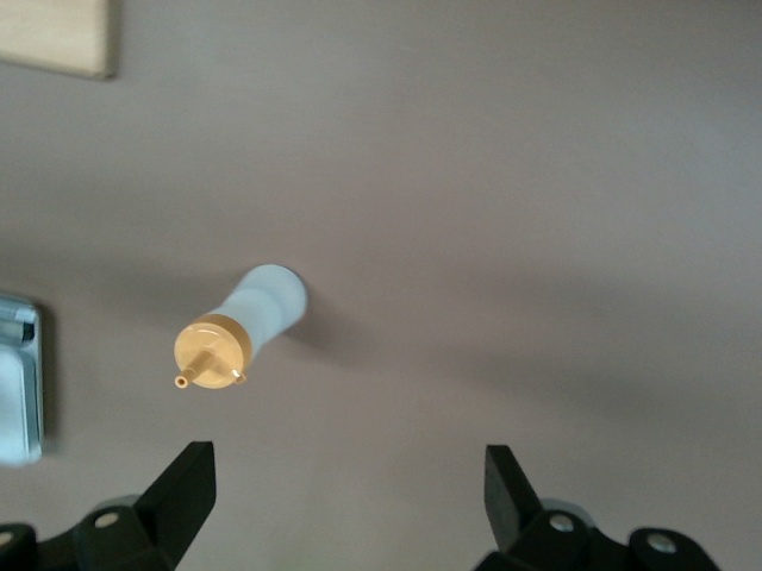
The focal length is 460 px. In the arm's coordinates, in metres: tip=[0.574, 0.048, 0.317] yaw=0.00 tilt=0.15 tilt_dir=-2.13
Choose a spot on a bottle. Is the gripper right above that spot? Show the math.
Bottle: at (216, 350)
Going straight down, the gripper lands at: (395, 270)
Gap right in the image ~ -0.123 m
Gap up in the image ~ -0.027 m
Image right, in the arm's axes = (cos(yaw), sin(yaw)) = (cos(0.00), sin(0.00)) = (1.000, 0.000)
Image up, in the arm's axes = (-sin(yaw), cos(yaw)) = (0.000, 1.000)
Move = gap right * image right + gap up * image up = -0.123 * (1.000, 0.000) + (-0.027) * (0.000, 1.000) = (-0.123, -0.027) m
Goal = tip + move = (0.574, 0.048) + (-0.123, -0.027) = (0.451, 0.021) m
Length of the move = sqrt((-0.123)**2 + (-0.027)**2) = 0.126 m
Lined up (within 0.02 m)? 0.126 >= 0.02, so no
